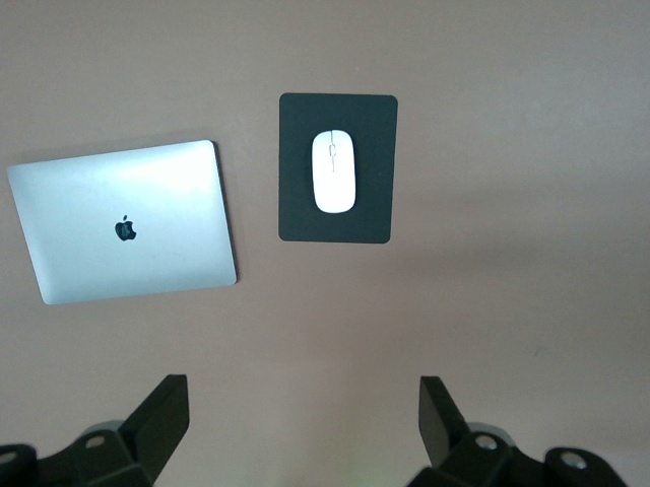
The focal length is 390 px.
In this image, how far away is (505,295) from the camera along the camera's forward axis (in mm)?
600

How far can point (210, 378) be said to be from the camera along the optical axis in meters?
0.632

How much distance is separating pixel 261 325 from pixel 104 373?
27.3 centimetres

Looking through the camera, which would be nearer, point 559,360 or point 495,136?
point 495,136

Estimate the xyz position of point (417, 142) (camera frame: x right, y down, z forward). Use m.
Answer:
(0.127, -0.149, 0.556)

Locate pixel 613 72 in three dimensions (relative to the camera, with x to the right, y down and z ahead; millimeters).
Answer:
(392, -241, 536)

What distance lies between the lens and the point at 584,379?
627mm

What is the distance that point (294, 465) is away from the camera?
663 mm

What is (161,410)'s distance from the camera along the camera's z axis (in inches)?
5.01

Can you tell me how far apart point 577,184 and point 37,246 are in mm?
802

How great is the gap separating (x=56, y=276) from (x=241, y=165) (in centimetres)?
33.2

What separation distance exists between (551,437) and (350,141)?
1.917ft

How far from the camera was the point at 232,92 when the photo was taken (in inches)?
21.42

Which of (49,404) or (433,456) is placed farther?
(49,404)

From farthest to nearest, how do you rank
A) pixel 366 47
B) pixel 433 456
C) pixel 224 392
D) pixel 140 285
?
pixel 224 392 → pixel 140 285 → pixel 366 47 → pixel 433 456

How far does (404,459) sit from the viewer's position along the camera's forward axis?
2.162 feet

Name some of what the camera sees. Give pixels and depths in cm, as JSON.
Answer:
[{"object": "mouse", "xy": [333, 170], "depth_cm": 53.7}]

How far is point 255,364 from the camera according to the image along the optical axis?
62.7cm
